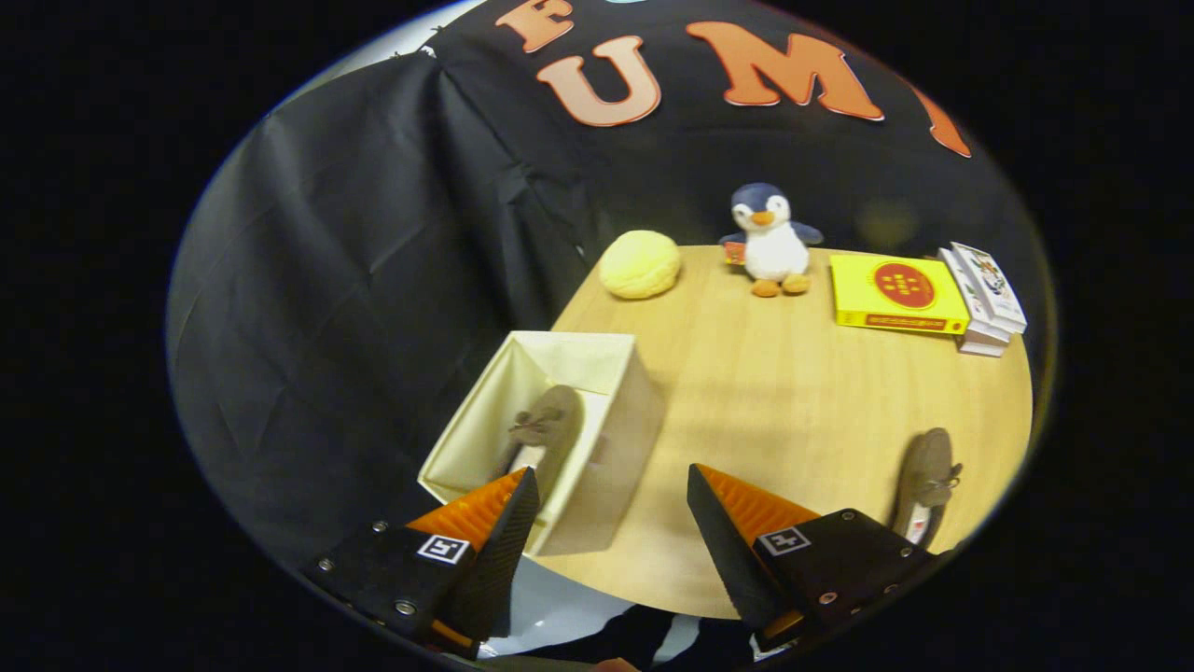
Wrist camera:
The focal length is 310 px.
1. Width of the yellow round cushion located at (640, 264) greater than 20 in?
No.
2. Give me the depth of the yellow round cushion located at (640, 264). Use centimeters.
55.1
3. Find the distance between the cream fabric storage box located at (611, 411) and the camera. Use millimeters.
287
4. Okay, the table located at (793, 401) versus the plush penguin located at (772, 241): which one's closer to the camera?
table
